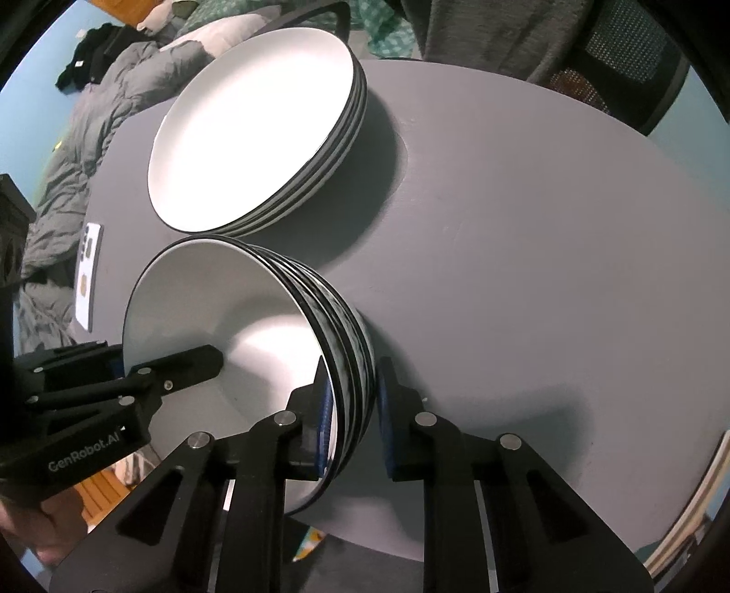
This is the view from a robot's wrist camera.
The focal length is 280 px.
Question: Is it the spot at (186, 143) or the spot at (443, 137) that's closer to the camera?
Answer: spot at (443, 137)

Question: Is the camera closer to the spot at (401, 258) than to the spot at (318, 324)?
Answer: no

Question: Can you tell how far the spot at (489, 145) is from the camera, in mm? Leave out the unit.
Answer: 157

Question: Range to the spot at (259, 378), in mm? Leave out the unit.
Answer: 154

Question: From the camera, how far is the spot at (468, 88), in mm? Leave out the unit.
Answer: 159

